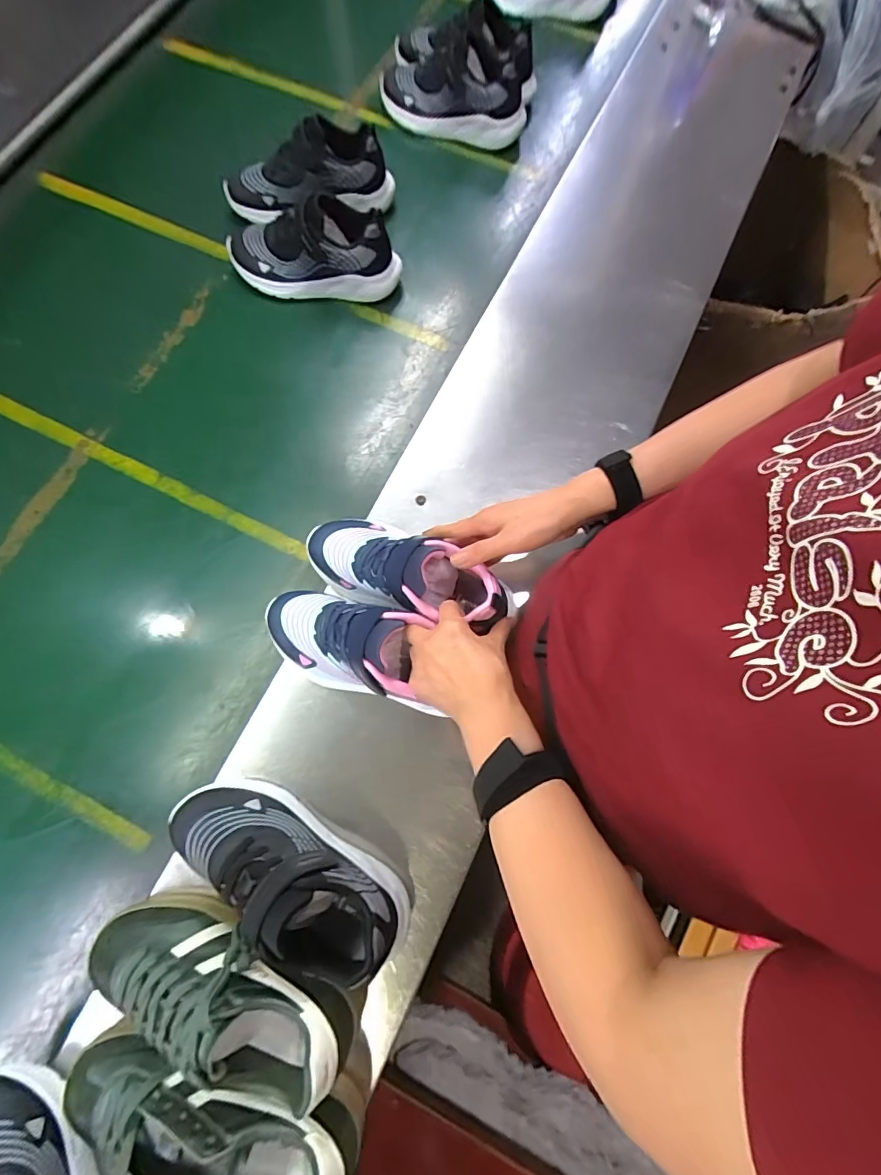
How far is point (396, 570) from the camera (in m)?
0.454
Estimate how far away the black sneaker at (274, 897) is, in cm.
42.4
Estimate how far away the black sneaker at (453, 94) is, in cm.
73.2
